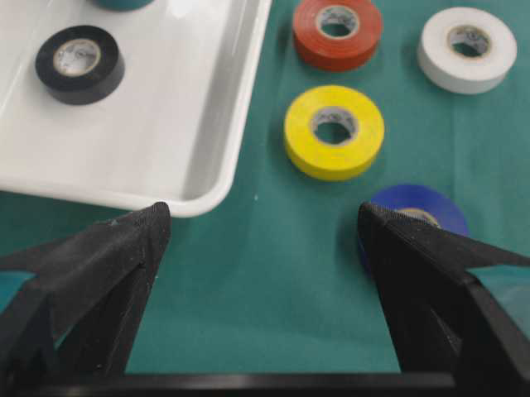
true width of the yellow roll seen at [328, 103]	7.4 centimetres.
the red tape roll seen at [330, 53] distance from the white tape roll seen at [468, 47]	12.3 centimetres.
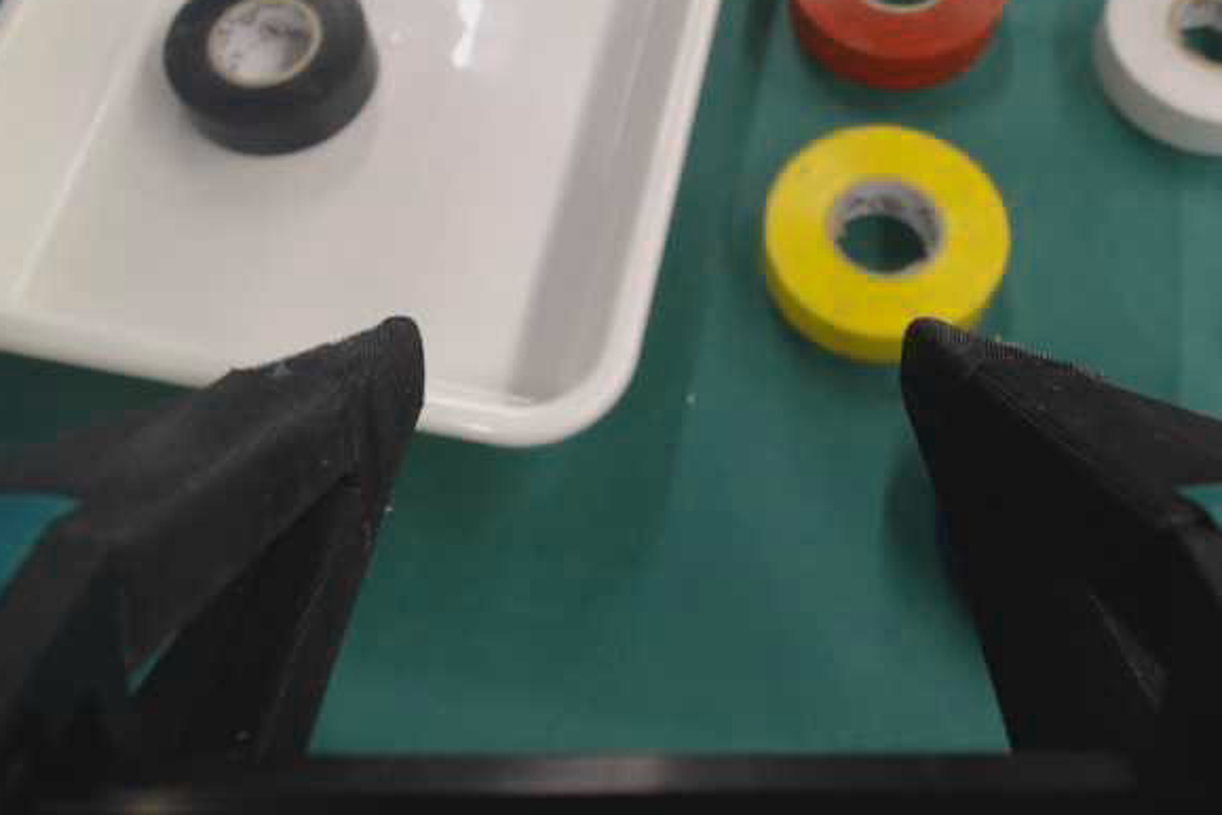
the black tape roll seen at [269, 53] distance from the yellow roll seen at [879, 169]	20.7 centimetres.
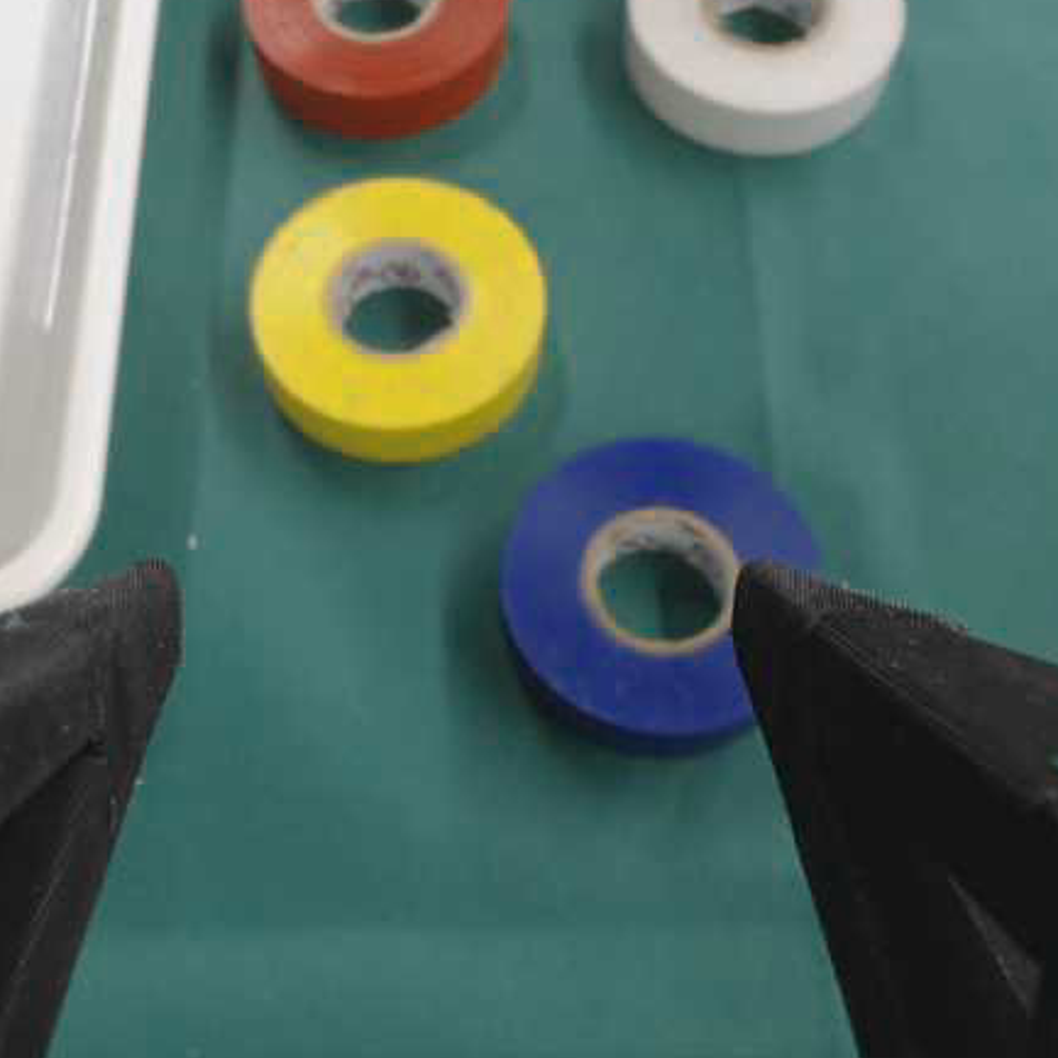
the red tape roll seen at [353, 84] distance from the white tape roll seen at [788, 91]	11.6 centimetres.
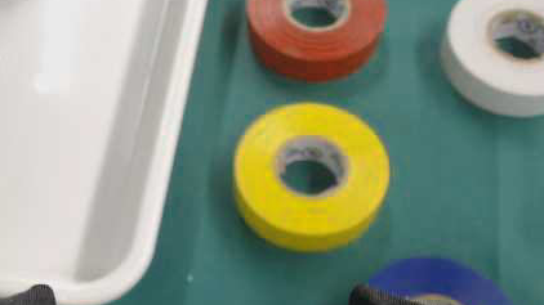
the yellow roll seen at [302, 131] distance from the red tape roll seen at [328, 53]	5.1 centimetres.
